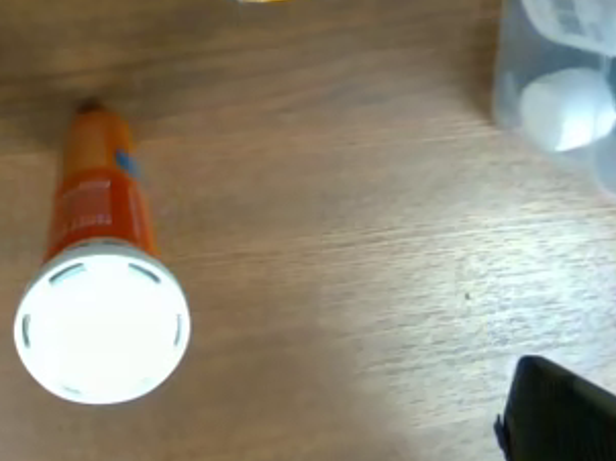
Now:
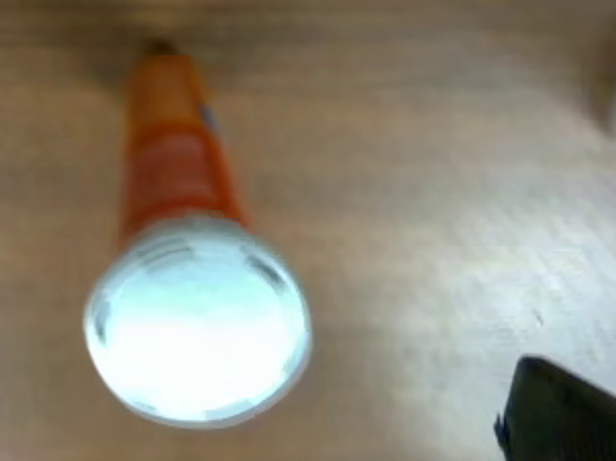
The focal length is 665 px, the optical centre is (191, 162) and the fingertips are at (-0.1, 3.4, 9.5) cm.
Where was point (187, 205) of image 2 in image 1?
[91, 235]
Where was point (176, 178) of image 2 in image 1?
[83, 214]
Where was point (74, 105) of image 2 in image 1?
[18, 166]
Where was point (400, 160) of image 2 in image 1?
[313, 173]
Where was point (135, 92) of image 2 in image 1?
[66, 148]
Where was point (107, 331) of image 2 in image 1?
[31, 338]
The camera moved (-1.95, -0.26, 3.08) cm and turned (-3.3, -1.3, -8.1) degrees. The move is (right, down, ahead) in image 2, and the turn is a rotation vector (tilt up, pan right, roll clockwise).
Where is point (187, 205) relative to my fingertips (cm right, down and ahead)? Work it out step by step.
In image 1: (91, 235)
Lens distortion: small
With the camera's turn undone = (91, 235) rotated by (3.3, 1.3, 8.1) degrees = (100, 183)
Shift in x = 100 − 187 = -87 px
Pixels from centre = 100 − 191 = -91 px
Depth = (focal length × move right − pixels from centre × move ahead) / shift = (665 × (-1.95) − (-91) × 3.08) / (-87) = (-1296.75 − (-280.28)) / (-87) = -1016.47 / (-87) = 11.7 cm
Right of the camera = (x − centre x) × depth / focal length = (187 − 191) × 11.7 / 665 = -0.1 cm
Down from the camera = (y − centre y) × depth / focal length = (205 − 162) × 11.7 / 665 = 0.8 cm
From the fingertips = (right, down, depth) − fingertips = (-0.1, 0.8, 11.7) − (-0.1, 3.4, 9.5) = (0.0, -2.6, 2.2) cm
If I closed now, would that point be between the fingertips? no
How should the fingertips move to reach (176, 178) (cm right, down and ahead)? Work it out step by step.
In image 1: (83, 214)
Lens distortion: small
With the camera's turn undone = (83, 214) rotated by (3.3, 1.3, 8.1) degrees = (95, 161)
Shift in x = 95 − 176 = -81 px
Pixels from centre = 95 − 191 = -96 px
Depth = (focal length × move right − pixels from centre × move ahead) / shift = (665 × (-1.95) − (-96) × 3.08) / (-81) = (-1296.75 − (-295.68)) / (-81) = -1001.07 / (-81) = 12.4 cm
Right of the camera = (x − centre x) × depth / focal length = (176 − 191) × 12.4 / 665 = -0.3 cm
Down from the camera = (y − centre y) × depth / focal length = (178 − 162) × 12.4 / 665 = 0.3 cm
From the fingertips = (right, down, depth) − fingertips = (-0.3, 0.3, 12.4) − (-0.1, 3.4, 9.5) = (-0.2, -3.1, 2.9) cm
If I closed now, would that point be between the fingertips? no
